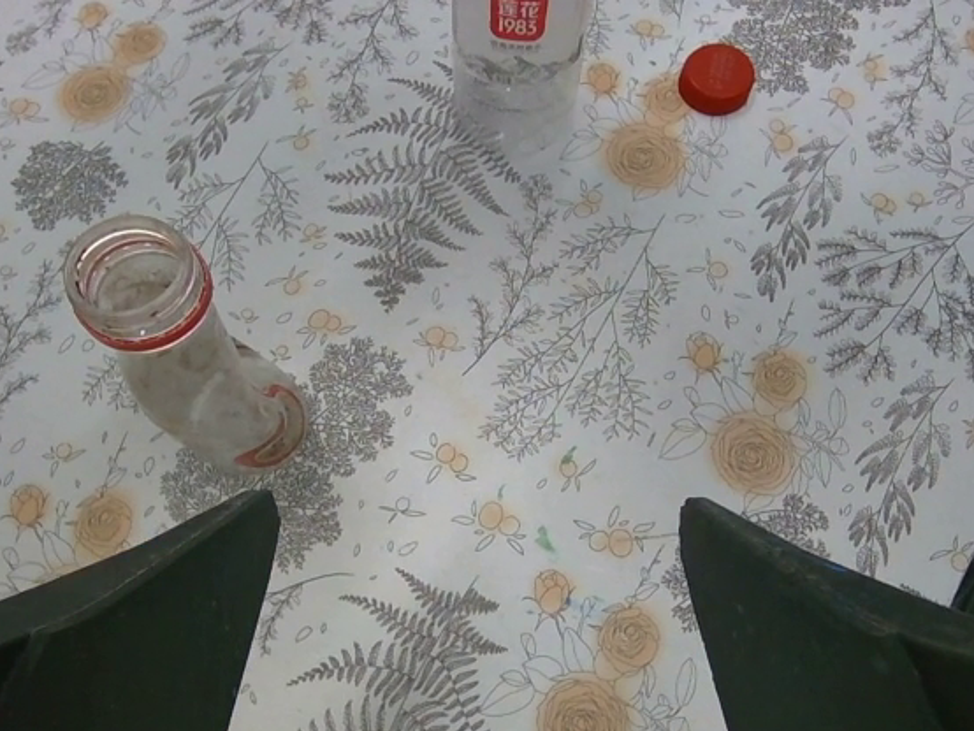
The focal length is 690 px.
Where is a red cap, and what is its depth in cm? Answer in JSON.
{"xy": [716, 79], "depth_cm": 37.4}
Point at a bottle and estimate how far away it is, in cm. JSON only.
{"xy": [138, 282], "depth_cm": 20.5}
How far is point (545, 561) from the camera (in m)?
0.316
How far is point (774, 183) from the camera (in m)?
0.369
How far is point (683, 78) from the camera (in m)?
0.378
